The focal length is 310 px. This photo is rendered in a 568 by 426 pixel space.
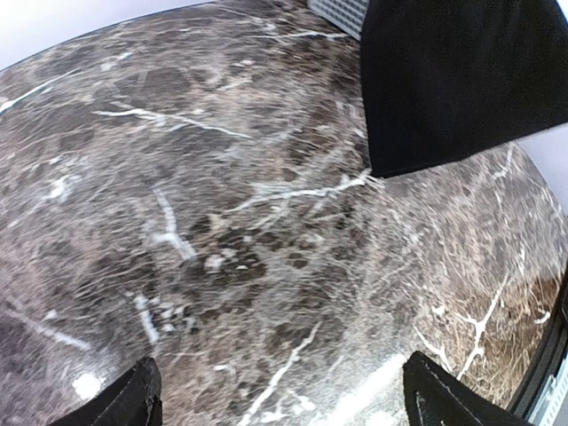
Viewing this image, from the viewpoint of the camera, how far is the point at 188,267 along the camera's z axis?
0.758 feet

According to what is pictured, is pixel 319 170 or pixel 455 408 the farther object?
pixel 319 170

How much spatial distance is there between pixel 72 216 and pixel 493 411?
29.0cm

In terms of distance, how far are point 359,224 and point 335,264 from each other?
52 millimetres

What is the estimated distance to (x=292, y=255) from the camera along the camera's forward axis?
25.7cm

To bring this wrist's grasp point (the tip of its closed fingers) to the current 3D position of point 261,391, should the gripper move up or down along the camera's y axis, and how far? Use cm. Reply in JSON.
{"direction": "down", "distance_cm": 8.0}

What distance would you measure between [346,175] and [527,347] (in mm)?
332

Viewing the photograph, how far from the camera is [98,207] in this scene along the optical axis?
9.12 inches

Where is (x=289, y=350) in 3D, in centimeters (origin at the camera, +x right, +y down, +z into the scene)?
(1.1, 10.6, 22.2)

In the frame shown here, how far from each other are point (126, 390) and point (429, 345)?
0.895ft

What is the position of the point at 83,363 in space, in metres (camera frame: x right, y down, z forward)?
(-0.145, 0.112, 0.178)

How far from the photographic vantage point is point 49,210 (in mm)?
217

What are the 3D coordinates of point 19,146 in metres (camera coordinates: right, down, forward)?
(-0.265, -0.069, 0.231)

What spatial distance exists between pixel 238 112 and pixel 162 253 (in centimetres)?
16.8

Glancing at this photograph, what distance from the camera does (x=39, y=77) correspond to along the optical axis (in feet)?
0.886

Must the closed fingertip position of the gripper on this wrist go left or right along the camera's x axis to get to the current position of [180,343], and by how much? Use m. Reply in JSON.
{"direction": "left", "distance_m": 0.074}

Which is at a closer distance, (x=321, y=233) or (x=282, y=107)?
(x=321, y=233)

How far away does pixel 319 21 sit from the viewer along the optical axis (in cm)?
44.4

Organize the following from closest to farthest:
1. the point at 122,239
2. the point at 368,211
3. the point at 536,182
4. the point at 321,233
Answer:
the point at 122,239 → the point at 321,233 → the point at 368,211 → the point at 536,182

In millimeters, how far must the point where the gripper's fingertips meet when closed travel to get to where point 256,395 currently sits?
137

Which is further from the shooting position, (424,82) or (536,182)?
(536,182)

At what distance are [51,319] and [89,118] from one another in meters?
0.199

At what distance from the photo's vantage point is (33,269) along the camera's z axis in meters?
0.194

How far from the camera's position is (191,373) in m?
0.197

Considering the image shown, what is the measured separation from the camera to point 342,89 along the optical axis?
369 millimetres

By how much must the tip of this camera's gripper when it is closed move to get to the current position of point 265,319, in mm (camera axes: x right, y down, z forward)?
(-11, 28, 136)

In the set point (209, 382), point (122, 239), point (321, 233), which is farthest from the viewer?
point (321, 233)
